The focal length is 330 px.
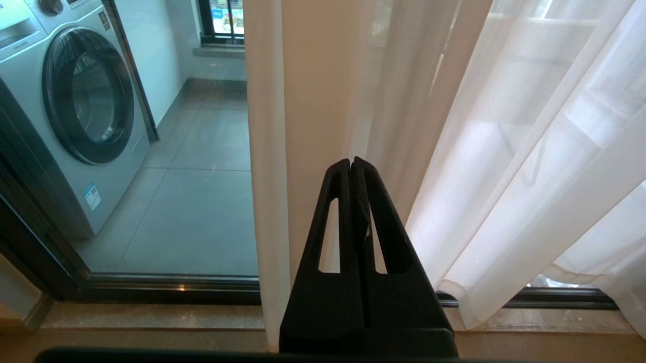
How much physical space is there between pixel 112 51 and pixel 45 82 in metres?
0.323

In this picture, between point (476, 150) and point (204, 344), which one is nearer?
point (476, 150)

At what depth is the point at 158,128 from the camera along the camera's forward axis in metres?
1.629

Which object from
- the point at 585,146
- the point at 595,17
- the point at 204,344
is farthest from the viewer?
the point at 204,344

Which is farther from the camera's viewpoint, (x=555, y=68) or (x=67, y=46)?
(x=67, y=46)

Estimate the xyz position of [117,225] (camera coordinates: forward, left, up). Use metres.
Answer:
(1.220, 0.791, -0.156)

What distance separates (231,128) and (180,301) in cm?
95.3

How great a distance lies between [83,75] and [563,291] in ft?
5.910

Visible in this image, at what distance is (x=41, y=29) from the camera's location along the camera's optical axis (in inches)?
35.50

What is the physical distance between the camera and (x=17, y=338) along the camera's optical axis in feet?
3.186

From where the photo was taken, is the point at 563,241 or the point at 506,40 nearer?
the point at 506,40

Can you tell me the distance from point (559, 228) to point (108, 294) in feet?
4.181

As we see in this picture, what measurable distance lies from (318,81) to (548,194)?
0.603 metres

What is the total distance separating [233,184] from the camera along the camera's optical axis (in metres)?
1.436

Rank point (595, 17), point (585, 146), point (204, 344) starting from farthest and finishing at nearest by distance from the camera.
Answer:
point (204, 344) > point (585, 146) > point (595, 17)

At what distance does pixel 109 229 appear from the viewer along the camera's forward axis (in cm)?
119.8

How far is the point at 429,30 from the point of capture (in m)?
0.366

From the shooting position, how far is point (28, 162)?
849 millimetres

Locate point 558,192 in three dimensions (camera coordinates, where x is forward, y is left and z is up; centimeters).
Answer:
(66.1, -48.0, -1.7)

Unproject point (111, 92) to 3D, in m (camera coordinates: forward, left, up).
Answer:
(1.164, 0.777, 0.337)

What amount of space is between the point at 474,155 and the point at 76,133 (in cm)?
116.3

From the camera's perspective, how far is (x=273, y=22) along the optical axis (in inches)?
11.46

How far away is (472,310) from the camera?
0.997 m
